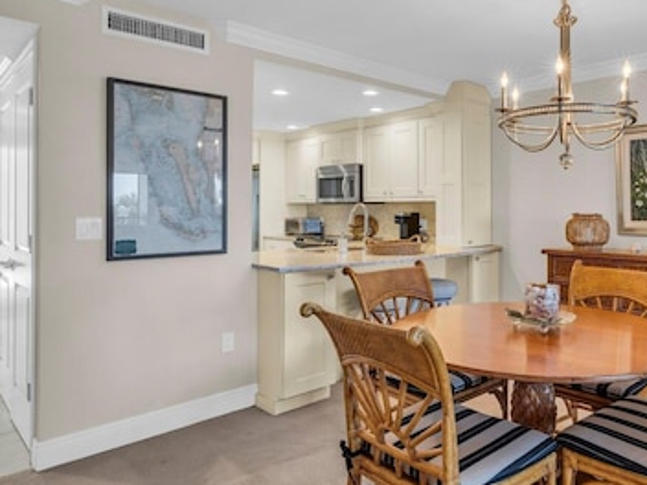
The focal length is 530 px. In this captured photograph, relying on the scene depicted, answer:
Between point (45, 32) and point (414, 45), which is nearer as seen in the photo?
point (45, 32)

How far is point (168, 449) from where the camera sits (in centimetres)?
307

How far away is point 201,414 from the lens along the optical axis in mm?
3423

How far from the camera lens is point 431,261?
14.0ft

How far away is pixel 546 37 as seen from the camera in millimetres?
3170

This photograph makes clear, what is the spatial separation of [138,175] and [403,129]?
2792 millimetres

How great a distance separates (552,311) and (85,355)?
237 cm

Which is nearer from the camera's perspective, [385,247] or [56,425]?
[56,425]

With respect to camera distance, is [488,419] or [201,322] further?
[201,322]

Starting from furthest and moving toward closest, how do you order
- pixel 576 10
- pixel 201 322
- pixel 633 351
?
pixel 201 322
pixel 576 10
pixel 633 351

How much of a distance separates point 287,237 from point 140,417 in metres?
4.03

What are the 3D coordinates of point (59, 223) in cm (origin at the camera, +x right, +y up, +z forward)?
(-128, 11, 295)

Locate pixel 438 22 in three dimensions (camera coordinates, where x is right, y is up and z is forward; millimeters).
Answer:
(701, 1339, 3042)

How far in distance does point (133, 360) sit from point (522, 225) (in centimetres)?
306

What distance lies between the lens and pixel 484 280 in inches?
176

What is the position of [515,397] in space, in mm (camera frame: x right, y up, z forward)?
(820, -659, 2165)

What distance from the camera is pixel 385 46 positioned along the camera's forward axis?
3577 mm

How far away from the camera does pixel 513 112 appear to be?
2101mm

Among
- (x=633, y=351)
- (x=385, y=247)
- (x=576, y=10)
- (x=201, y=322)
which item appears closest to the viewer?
(x=633, y=351)

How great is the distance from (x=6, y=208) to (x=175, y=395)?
5.49ft

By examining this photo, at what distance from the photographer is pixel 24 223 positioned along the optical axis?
321 centimetres

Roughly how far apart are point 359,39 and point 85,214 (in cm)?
193

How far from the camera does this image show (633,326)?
2.04 metres
